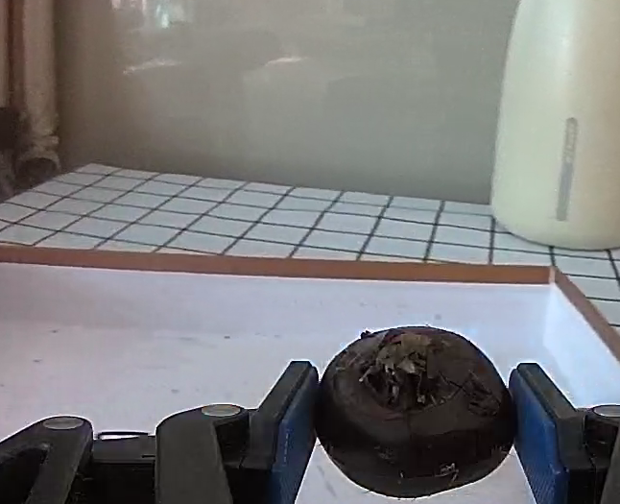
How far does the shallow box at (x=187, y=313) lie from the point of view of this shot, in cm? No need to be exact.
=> 39cm
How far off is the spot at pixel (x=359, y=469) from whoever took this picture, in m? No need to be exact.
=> 0.13m
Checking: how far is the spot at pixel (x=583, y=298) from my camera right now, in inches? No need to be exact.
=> 13in
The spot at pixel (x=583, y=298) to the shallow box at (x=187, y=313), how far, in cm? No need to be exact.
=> 21cm
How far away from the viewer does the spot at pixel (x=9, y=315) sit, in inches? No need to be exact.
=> 15in
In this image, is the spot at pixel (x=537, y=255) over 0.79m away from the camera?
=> no
